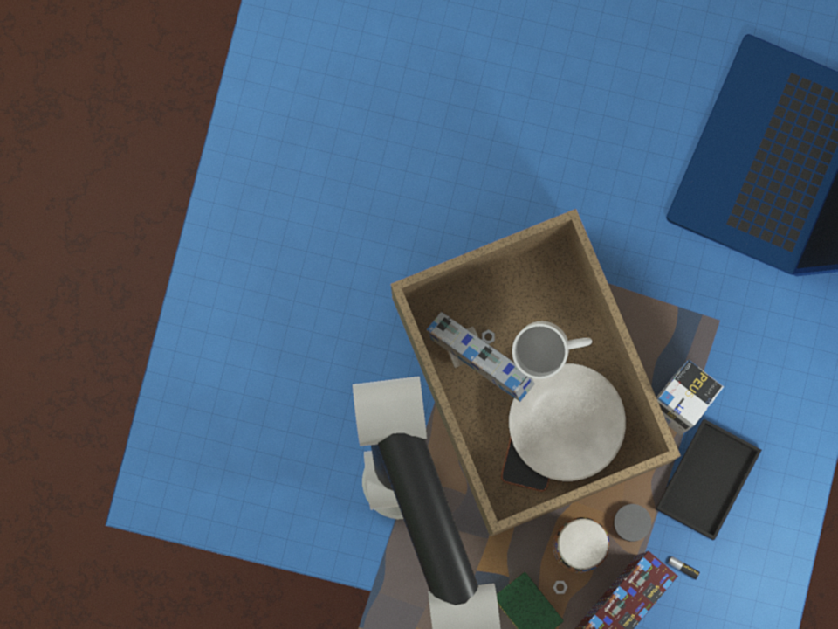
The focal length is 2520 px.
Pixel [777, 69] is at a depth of 3.96 m.
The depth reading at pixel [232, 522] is 3.89 m.
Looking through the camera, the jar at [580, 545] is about 3.76 m away.
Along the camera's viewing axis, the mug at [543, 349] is 3.81 m out.
